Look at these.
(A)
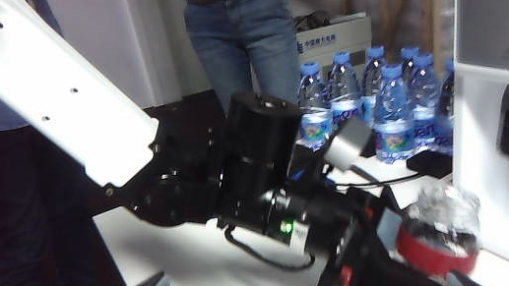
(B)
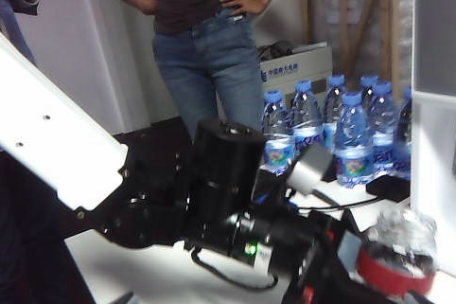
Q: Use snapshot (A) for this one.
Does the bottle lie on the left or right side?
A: Right
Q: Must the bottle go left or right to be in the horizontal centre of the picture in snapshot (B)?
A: Left
